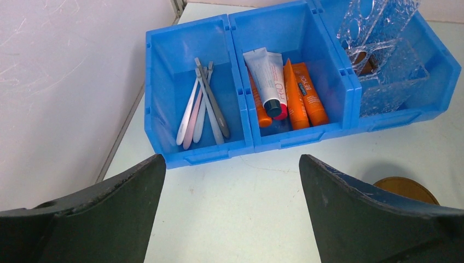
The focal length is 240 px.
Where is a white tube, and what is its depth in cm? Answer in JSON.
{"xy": [256, 59], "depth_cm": 46.4}
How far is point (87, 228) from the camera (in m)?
0.072
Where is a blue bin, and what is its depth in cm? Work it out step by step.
Location: (198, 38)
Edge pixels: (175, 25), (206, 162)
Apparent size = √((206 - 175)² + (162 - 25)²) = 140 px
Real size ≈ 25.4 cm
Depth = focal length × real size / apparent size = 240 × 25.4 / 140 = 43.5 cm
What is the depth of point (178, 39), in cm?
44.5
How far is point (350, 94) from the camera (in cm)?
33.4
